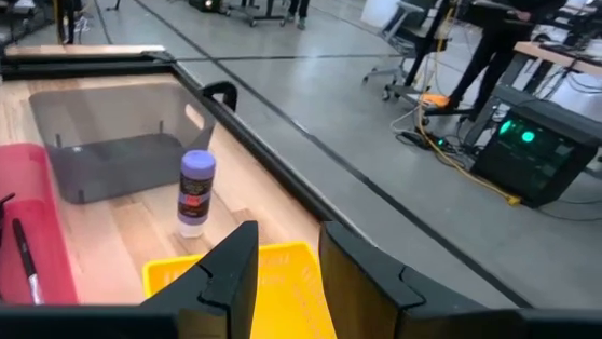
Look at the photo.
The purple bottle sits 237 mm from the gripper's fingertips.
